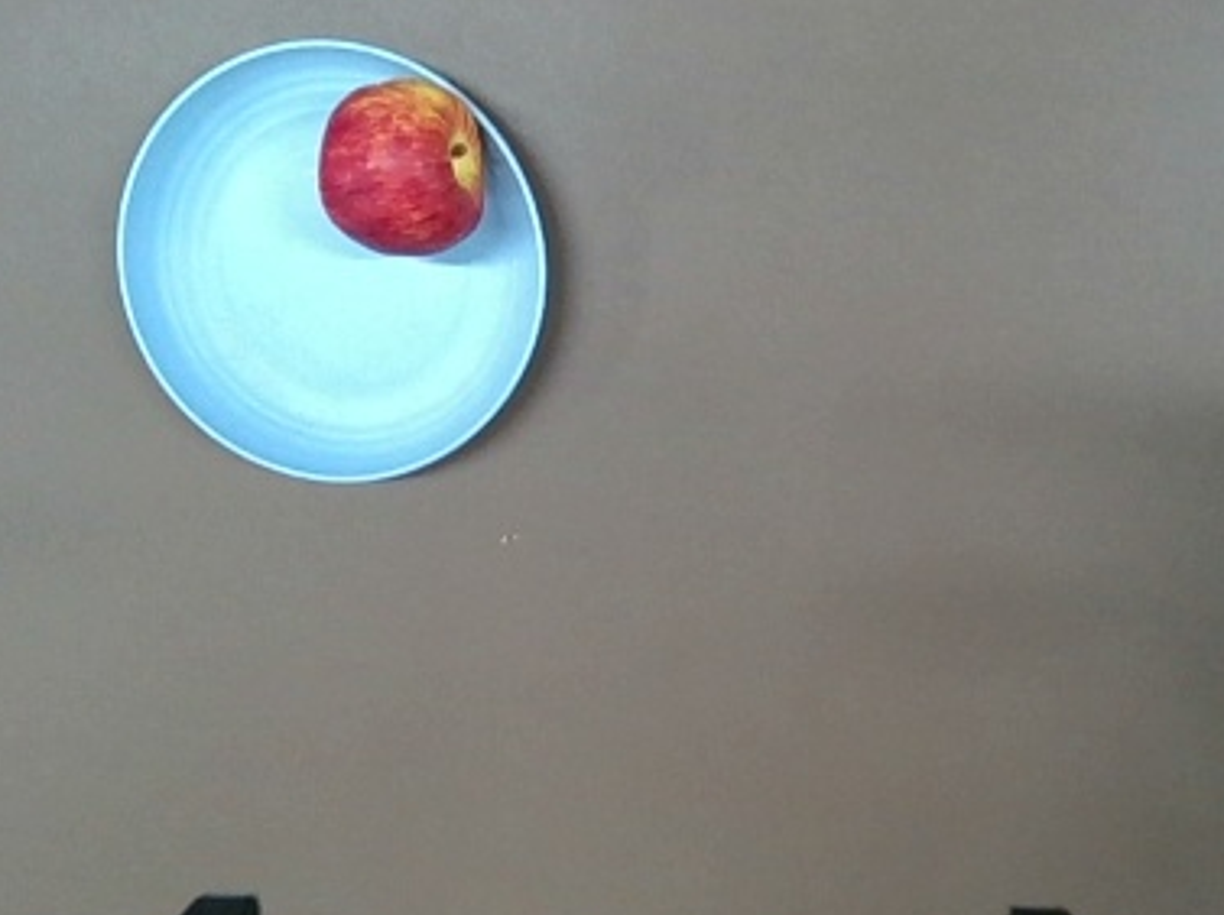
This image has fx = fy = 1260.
Q: To tow the apple further from the centre of the photo, which side of it should the rope be tied to, left or right?
A: left B: right
A: A
Q: Which of the image's two halves, left or right, should you print if you want the apple out of the print?
A: left B: right
A: B
